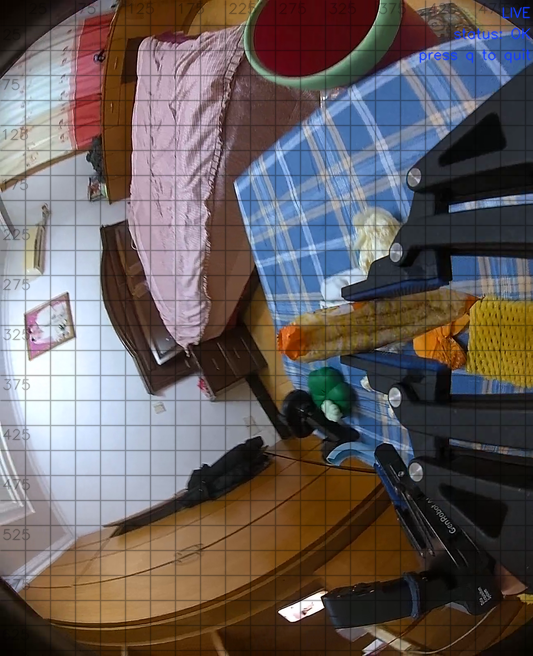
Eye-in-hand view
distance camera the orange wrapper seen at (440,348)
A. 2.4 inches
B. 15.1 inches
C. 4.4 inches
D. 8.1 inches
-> D
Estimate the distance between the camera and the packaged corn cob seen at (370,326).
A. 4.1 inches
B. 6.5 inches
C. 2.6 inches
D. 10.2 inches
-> A
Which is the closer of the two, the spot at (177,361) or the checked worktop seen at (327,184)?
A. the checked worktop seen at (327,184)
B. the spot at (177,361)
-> A
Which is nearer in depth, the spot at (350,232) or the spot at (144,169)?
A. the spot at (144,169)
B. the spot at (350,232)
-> B
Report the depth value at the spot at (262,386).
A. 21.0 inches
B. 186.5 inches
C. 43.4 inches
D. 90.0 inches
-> D
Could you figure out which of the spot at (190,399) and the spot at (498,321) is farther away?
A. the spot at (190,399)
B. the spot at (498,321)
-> A
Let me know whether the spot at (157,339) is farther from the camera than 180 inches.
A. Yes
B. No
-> B
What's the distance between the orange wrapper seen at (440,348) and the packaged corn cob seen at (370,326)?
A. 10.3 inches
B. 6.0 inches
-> B
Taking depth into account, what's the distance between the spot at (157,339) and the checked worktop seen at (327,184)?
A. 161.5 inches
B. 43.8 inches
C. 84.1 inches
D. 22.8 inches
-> C
